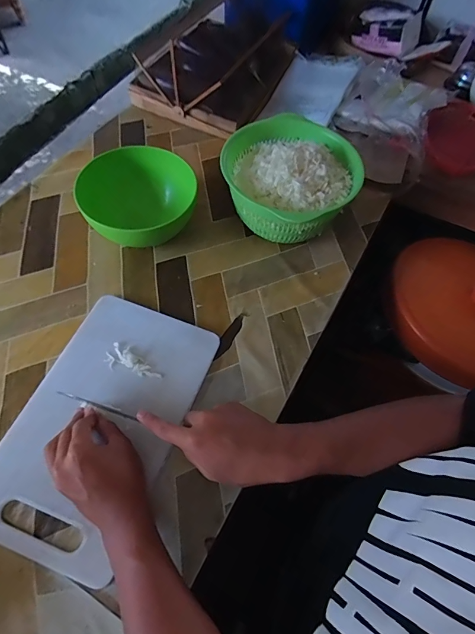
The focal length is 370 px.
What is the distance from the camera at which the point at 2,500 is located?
1.448 ft

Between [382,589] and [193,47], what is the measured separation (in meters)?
0.98

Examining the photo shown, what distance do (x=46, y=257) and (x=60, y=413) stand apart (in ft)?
0.90

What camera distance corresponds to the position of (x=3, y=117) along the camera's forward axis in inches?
84.11

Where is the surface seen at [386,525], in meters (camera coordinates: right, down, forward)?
(0.137, 0.191, 0.341)

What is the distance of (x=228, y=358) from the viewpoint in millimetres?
552

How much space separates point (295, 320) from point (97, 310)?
302mm

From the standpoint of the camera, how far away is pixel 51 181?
2.307 feet

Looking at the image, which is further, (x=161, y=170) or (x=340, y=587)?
(x=161, y=170)

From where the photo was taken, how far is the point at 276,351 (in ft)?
1.84

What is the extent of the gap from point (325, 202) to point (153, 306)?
1.022 feet

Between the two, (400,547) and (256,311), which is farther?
(256,311)

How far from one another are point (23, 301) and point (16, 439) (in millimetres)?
212

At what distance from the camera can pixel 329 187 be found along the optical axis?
0.58 meters

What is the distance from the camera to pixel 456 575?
245mm

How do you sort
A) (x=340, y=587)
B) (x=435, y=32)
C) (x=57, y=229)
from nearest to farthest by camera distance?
1. (x=340, y=587)
2. (x=57, y=229)
3. (x=435, y=32)

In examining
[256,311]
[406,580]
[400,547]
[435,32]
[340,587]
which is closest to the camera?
[406,580]

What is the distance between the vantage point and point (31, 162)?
2.10m

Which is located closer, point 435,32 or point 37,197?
point 37,197

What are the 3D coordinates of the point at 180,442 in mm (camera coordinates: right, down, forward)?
(-62, 138, 413)

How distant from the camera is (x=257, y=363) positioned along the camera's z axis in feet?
1.80

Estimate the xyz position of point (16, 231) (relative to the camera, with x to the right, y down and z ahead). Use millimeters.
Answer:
(-375, -145, 642)

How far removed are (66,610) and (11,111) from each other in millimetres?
2548
